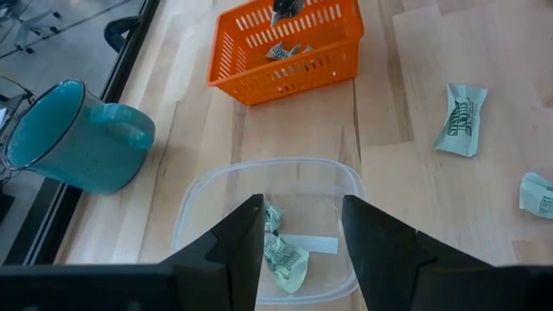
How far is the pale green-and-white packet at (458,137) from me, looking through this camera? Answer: ~208 millimeters
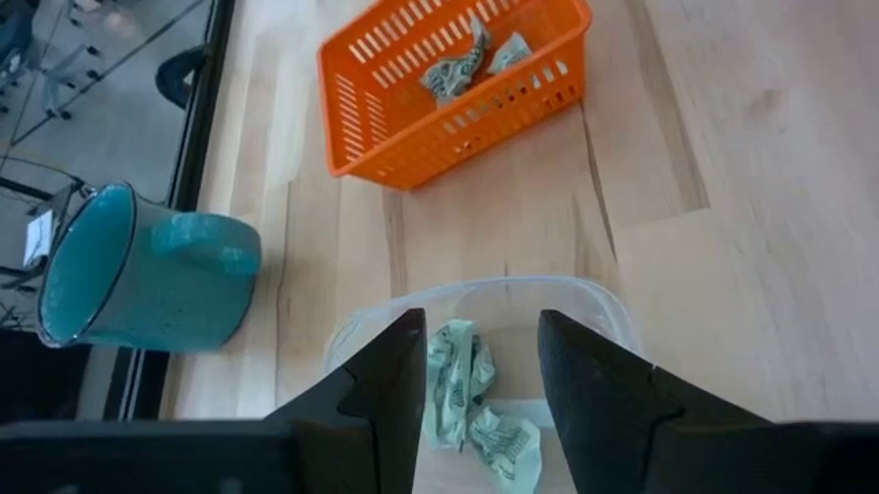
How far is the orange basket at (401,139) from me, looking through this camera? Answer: ~229 millimeters
